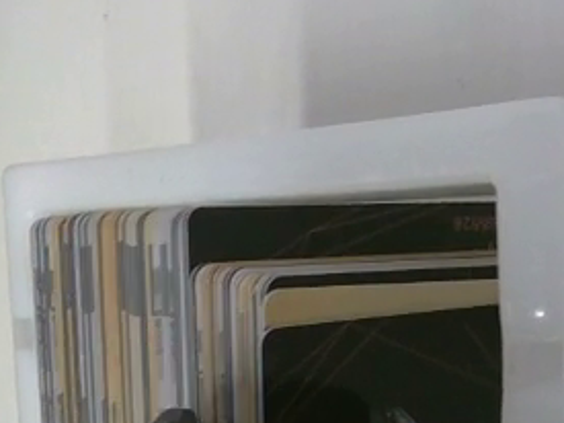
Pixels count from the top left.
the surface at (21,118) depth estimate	0.31 meters
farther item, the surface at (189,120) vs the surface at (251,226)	the surface at (189,120)
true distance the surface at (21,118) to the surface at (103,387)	0.16 meters
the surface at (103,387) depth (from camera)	0.17 meters
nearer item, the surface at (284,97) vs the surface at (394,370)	the surface at (394,370)
